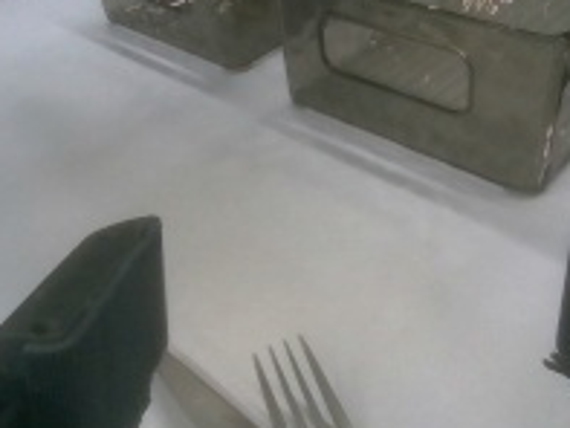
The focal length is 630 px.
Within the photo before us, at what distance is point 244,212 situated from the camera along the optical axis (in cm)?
28.9

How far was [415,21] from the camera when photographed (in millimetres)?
258

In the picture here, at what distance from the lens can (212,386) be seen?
221mm

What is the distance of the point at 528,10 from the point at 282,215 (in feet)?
0.785

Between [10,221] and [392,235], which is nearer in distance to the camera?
[392,235]

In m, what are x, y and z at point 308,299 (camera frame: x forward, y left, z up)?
(0.246, -0.009, -0.033)

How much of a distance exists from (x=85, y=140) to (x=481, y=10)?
0.263 metres

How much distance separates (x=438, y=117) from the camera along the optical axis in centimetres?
27.9

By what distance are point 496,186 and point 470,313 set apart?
0.248 ft

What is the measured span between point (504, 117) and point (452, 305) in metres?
0.081

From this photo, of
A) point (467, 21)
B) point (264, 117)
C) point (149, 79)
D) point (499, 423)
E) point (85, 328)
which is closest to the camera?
point (85, 328)

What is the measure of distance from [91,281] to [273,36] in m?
0.336

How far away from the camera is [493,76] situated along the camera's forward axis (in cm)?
24.6

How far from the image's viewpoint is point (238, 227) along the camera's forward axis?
0.283 meters

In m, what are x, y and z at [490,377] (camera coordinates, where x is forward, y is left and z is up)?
(0.209, -0.069, -0.055)

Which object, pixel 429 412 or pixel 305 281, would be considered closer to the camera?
pixel 429 412

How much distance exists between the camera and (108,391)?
76 mm

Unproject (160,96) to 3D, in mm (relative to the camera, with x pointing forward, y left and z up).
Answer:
(378, 74, 70)

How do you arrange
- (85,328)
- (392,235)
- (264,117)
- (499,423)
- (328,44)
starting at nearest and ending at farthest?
(85,328) → (499,423) → (392,235) → (328,44) → (264,117)

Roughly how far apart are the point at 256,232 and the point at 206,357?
6.7cm

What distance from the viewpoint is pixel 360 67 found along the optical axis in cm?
30.0

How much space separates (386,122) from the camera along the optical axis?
307 millimetres
